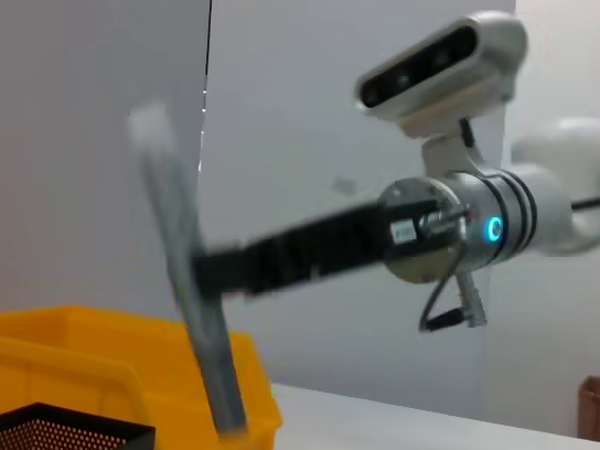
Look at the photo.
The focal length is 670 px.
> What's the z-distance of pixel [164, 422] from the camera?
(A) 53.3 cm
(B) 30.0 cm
A
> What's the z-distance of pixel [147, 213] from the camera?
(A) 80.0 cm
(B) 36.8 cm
A
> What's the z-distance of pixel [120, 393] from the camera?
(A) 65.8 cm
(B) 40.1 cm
B
